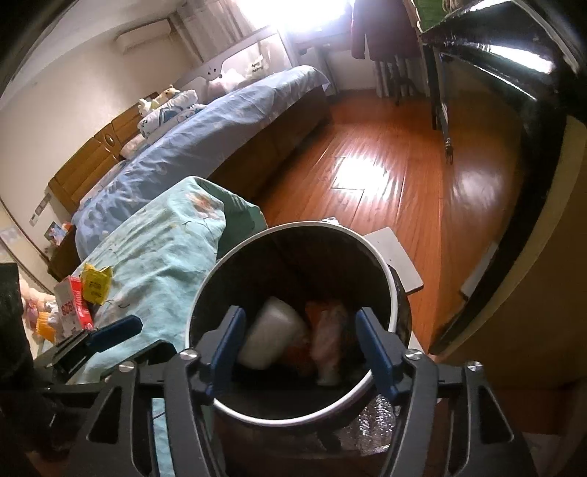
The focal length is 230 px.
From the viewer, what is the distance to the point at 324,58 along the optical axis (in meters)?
1.64

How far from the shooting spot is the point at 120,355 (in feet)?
0.53

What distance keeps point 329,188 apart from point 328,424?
39.85 inches

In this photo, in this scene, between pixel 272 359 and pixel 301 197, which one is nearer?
pixel 272 359

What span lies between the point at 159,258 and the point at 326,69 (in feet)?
7.76

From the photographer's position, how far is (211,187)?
416 mm

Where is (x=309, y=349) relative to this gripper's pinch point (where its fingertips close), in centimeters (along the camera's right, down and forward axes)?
(1.3, 8.7, 13.7)

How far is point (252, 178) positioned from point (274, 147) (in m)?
0.24

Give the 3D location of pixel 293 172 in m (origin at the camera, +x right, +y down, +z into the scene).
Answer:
(-0.027, -0.452, 1.233)

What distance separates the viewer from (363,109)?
1.62 meters

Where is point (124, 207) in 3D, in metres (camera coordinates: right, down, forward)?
(-0.545, -0.139, 0.544)

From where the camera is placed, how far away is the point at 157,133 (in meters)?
1.42

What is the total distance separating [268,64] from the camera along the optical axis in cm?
139.2

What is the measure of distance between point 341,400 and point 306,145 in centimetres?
153.4

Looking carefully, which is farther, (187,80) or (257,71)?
(187,80)

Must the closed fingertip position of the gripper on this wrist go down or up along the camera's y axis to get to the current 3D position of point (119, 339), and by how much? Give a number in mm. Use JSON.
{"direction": "down", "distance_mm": 40}

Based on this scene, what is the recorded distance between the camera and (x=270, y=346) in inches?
9.59

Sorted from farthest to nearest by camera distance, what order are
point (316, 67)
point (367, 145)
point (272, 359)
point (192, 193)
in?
point (316, 67) > point (367, 145) > point (192, 193) > point (272, 359)

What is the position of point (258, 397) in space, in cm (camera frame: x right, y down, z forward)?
(-3.9, 14.4, 18.9)

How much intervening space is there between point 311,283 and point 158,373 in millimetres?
230

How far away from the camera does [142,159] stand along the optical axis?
61.9 centimetres

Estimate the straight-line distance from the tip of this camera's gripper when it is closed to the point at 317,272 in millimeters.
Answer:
143

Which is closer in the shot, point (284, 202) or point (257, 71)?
point (284, 202)

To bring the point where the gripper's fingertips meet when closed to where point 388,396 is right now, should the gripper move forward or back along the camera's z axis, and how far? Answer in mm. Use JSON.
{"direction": "back", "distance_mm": 62}

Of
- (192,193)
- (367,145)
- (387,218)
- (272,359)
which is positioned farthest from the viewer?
(367,145)

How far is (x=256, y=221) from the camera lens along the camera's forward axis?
1.831ft

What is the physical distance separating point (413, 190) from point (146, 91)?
324.3cm
